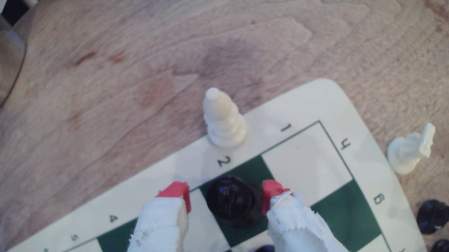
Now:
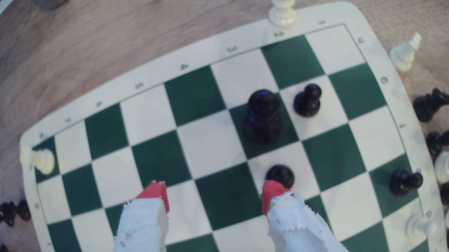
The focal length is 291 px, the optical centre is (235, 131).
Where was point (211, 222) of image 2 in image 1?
out of view
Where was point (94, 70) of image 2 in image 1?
[33, 207]
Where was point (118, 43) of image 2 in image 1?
[47, 177]
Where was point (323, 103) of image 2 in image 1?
out of view
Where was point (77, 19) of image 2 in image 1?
[11, 134]
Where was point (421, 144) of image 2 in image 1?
out of view
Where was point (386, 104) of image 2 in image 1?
[380, 233]
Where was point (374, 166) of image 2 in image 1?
out of view
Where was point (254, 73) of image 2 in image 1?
[197, 225]
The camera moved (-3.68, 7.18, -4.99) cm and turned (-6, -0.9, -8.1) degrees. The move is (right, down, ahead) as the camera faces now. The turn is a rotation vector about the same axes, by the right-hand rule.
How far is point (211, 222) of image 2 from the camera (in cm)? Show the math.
Same point in image 1: out of view, so can't triangulate
Estimated depth: about 17.8 cm
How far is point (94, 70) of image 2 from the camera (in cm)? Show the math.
Same point in image 1: (33, 207)
Lens distortion: too large to triangulate
Estimated depth: about 21.4 cm
